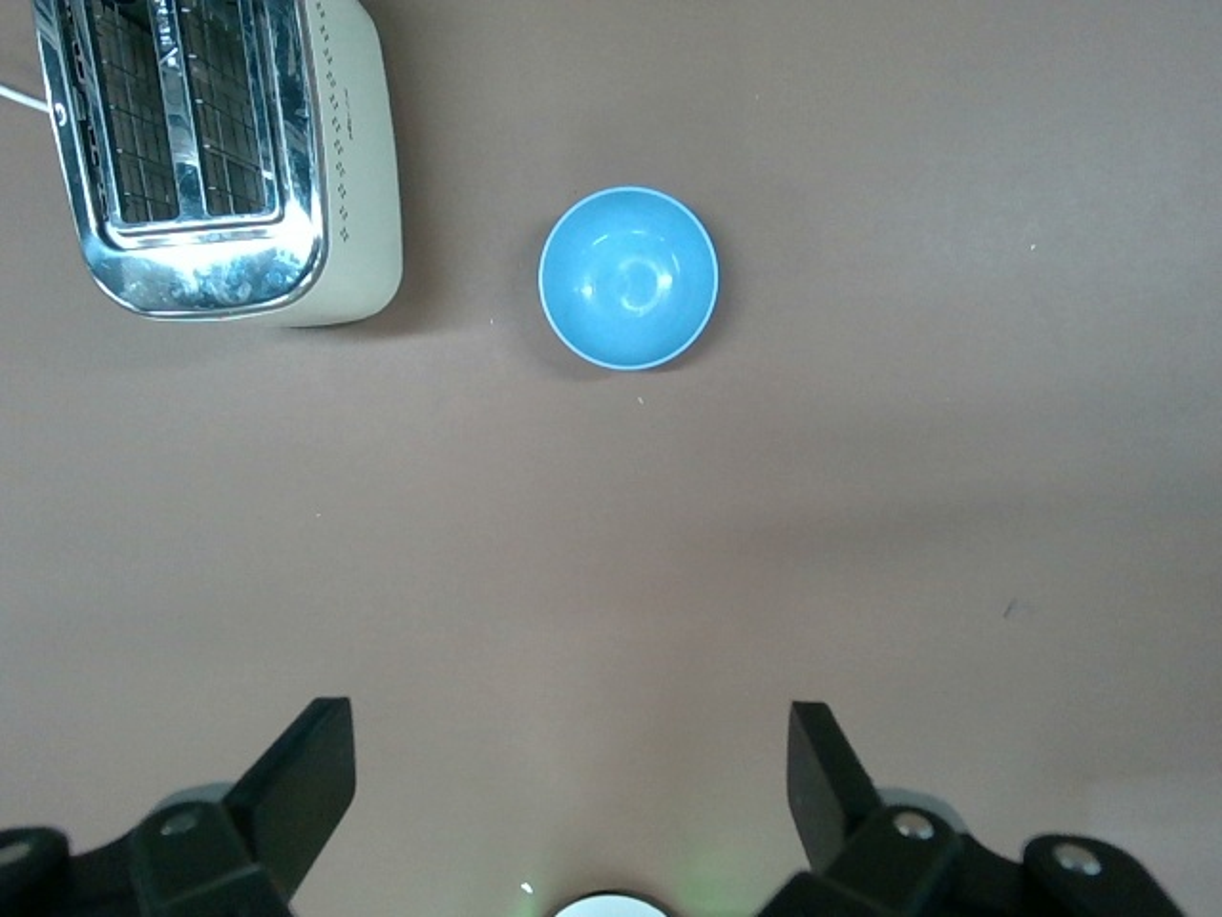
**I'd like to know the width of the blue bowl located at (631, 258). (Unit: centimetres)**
I'd put it at 13.9 centimetres.

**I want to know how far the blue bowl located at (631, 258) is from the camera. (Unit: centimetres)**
It's about 59.2 centimetres away.

